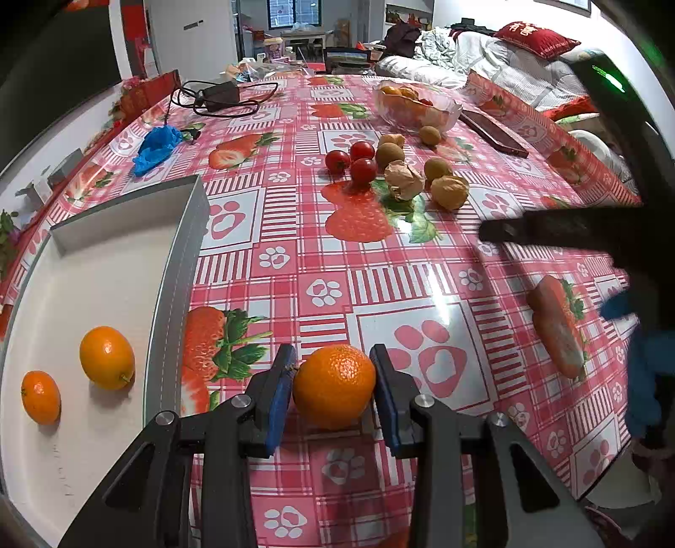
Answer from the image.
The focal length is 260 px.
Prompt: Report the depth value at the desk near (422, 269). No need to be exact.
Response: 16 centimeters.

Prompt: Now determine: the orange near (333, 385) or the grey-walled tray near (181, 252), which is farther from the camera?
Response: The grey-walled tray.

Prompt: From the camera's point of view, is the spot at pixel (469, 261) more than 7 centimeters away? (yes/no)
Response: Yes.

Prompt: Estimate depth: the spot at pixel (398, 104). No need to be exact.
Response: 25 centimeters.

